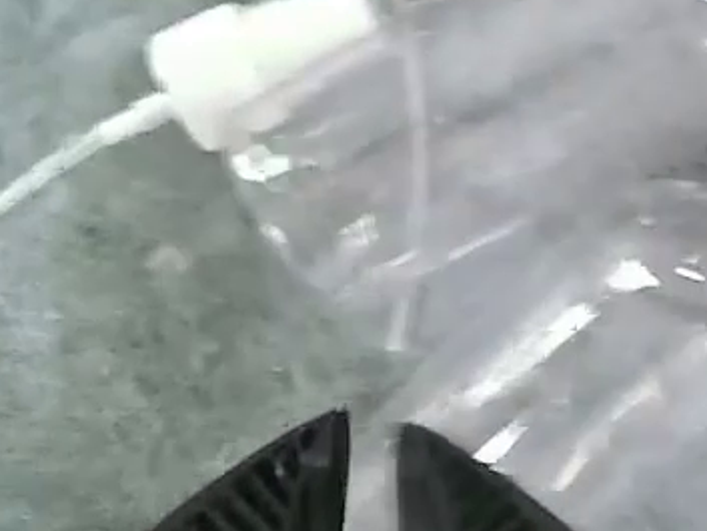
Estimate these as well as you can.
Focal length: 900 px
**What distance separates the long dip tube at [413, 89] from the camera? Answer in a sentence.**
The long dip tube at [413, 89] sits about 178 millimetres away.

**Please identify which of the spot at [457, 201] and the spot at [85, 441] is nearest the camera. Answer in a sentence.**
The spot at [457, 201] is closer to the camera.

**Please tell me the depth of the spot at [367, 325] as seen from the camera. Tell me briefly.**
About 190 millimetres from the camera.

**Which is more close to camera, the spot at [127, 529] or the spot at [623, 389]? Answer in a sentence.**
That would be the spot at [623, 389].

